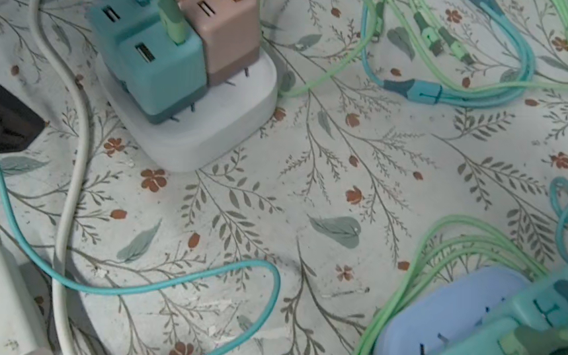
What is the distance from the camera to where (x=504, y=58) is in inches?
13.70

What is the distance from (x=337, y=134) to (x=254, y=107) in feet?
0.208

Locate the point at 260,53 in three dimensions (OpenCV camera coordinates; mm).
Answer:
(-15, -76, 298)

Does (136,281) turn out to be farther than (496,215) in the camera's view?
No

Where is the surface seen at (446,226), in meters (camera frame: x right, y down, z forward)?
(0.105, 0.030, 0.282)

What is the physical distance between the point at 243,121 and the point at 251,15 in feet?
0.195

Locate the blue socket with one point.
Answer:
[412, 354]

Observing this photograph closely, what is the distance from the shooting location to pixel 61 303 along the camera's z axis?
0.240 meters

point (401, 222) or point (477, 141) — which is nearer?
point (401, 222)

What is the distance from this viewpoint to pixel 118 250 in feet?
0.877

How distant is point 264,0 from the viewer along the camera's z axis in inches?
14.34

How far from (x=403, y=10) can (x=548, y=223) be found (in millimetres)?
192

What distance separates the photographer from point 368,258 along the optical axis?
27.1 cm

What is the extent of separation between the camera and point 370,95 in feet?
1.072

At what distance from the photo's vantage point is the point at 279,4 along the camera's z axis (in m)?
0.363

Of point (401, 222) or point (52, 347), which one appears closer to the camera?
point (52, 347)

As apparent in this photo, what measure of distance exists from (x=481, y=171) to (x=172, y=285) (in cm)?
21.5

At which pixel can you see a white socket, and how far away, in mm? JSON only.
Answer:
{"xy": [214, 127], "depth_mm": 273}

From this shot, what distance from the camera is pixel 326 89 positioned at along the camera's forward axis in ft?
1.075
